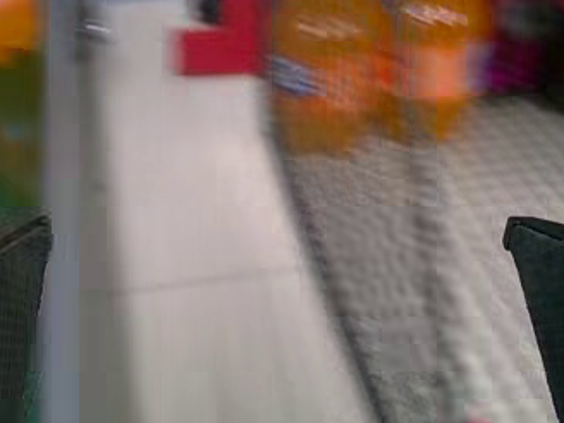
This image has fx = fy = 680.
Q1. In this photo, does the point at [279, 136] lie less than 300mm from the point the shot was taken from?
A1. No.

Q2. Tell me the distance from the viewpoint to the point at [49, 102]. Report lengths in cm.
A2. 33.3cm.

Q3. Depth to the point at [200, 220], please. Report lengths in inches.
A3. 14.7in.

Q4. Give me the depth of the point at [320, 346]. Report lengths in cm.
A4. 30.2cm.

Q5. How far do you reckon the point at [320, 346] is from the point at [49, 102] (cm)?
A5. 17.8cm.

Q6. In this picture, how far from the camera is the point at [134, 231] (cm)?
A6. 36.8cm.

